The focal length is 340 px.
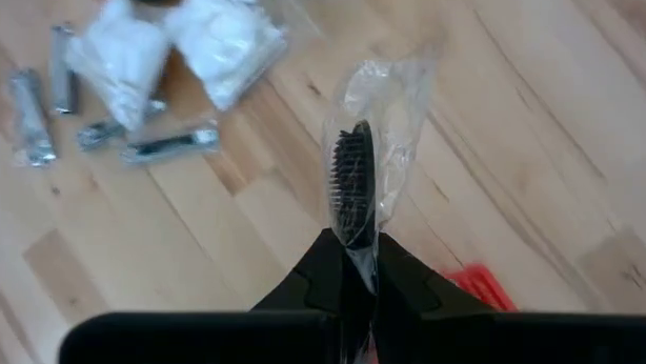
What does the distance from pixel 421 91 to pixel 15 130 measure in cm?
34.1

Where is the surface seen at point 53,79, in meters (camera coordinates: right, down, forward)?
(-0.230, -0.087, 0.287)

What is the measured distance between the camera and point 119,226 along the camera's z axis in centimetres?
27.8

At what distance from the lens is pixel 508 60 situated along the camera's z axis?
251 mm

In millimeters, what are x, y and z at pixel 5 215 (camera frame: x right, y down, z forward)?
(-272, 28, 289)

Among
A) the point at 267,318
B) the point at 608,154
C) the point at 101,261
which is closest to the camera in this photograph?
the point at 267,318

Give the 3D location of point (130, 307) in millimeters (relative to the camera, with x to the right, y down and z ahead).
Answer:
(-157, 103, 275)

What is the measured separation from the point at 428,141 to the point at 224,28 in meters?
0.17

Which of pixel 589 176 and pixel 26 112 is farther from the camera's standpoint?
pixel 26 112

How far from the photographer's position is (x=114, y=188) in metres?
0.28

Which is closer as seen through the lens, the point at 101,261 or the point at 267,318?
the point at 267,318

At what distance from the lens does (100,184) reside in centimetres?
28.1

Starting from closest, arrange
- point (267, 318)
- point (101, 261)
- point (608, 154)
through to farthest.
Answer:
point (267, 318) → point (608, 154) → point (101, 261)

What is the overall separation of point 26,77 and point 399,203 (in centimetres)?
32.3

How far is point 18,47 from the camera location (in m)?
0.29

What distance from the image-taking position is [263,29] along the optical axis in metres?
0.25

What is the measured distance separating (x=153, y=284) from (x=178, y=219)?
57 mm

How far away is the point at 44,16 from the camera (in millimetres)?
290

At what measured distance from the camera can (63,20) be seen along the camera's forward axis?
288mm

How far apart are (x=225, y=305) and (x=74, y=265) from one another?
0.442 feet

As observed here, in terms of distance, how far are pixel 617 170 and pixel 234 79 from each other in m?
0.28

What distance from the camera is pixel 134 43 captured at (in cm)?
24.0
